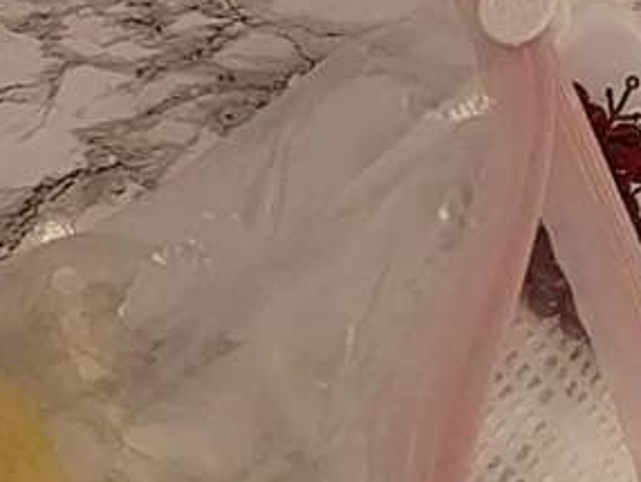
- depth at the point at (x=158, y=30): 36.9cm
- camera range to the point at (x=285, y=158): 37.2cm
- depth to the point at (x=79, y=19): 35.6cm
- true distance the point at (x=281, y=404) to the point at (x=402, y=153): 14.5cm
